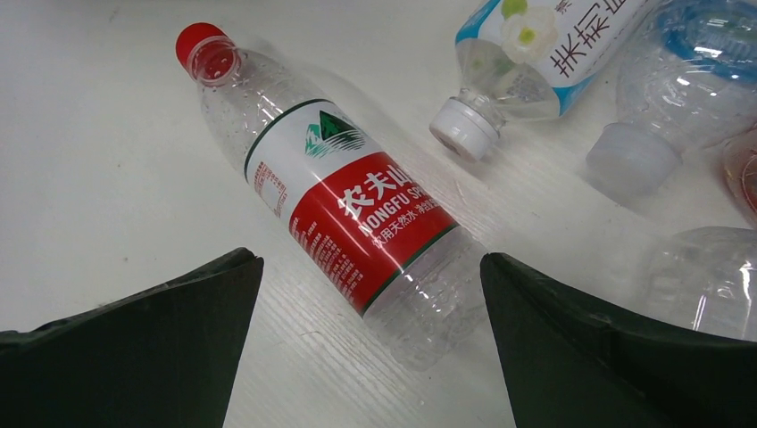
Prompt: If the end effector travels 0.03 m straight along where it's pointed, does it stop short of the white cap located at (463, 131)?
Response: Yep

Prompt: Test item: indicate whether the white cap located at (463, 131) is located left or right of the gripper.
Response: right

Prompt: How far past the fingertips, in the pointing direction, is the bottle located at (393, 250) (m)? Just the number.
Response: 0.005

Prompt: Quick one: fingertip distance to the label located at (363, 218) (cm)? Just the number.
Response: 1.8

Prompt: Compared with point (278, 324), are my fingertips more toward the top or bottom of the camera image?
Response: Top

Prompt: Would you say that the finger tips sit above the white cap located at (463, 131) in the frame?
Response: Nope

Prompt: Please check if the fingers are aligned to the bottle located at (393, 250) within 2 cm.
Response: Yep

